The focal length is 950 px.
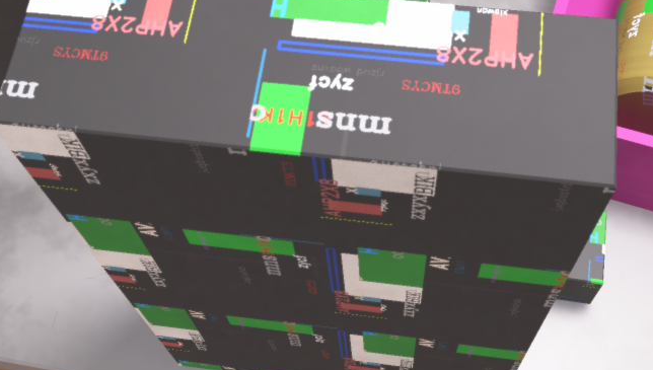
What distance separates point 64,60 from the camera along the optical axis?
0.948 feet

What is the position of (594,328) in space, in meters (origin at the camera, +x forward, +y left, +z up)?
(0.549, -0.154, -0.083)

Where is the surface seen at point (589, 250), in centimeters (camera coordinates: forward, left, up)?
(52.9, -14.6, -3.7)

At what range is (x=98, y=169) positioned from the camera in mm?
303

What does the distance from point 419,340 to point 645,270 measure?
0.197 meters

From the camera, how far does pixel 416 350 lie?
1.469ft

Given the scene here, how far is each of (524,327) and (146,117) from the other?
0.192 m

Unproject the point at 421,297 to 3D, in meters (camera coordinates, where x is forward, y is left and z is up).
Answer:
(0.375, -0.037, -0.044)

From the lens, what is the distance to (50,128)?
280 mm

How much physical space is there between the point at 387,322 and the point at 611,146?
171mm

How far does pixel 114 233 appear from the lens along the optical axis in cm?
35.7

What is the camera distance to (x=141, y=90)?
283 millimetres

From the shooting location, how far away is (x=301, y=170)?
28.2 cm

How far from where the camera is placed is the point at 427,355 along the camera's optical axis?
453mm

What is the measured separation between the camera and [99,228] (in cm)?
35.4
